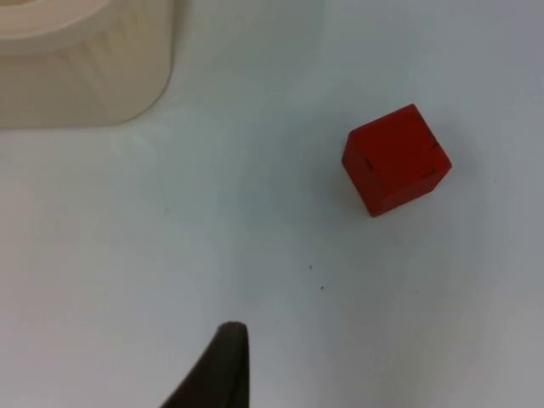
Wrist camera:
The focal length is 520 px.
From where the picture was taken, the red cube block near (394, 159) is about 33 cm away.
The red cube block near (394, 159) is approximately 7 cm in width.
